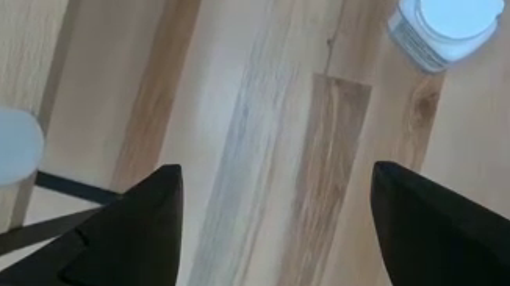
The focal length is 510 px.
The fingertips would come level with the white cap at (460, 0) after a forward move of 16.6cm.
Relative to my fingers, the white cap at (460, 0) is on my right.
